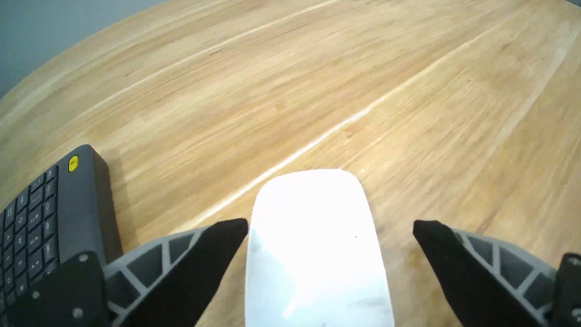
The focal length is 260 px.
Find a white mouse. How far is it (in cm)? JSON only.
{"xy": [319, 320], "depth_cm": 9.2}
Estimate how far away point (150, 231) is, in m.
0.137
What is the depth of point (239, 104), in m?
0.210
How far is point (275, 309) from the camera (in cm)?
9.5
